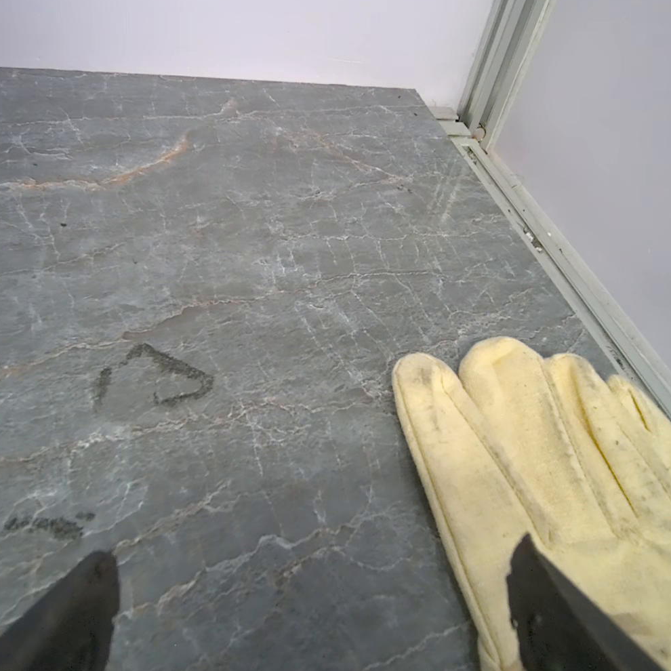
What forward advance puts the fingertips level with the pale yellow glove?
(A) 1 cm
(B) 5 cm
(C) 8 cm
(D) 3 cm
(C) 8 cm
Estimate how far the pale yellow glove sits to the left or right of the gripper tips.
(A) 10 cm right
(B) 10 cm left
(A) 10 cm right
